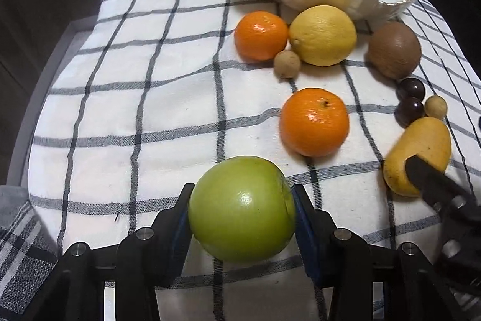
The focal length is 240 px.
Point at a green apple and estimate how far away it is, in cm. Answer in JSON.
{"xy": [240, 204], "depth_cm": 8.0}
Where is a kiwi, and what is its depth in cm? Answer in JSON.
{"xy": [394, 51], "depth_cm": 17.5}
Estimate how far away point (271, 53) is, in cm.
18.6
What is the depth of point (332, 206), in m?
0.144
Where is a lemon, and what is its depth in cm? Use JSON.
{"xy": [321, 34], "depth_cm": 16.5}
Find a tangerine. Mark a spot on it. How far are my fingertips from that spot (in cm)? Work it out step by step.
Where the fingertips would meet: pixel (243, 191), depth ≈ 13.1 cm
Tangerine: pixel (315, 124), depth ≈ 13.5 cm
Ahead = object depth - fingertip depth = 13.5 - 13.1 = 0.4 cm
Right of the fingertips ≈ 4.3 cm
Down from the fingertips ≈ -3.8 cm
Total distance = sqrt(ahead^2 + right^2 + down^2) = sqrt(0.4^2 + 4.3^2 + (-3.8)^2) = 5.8 cm
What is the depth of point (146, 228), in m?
0.076
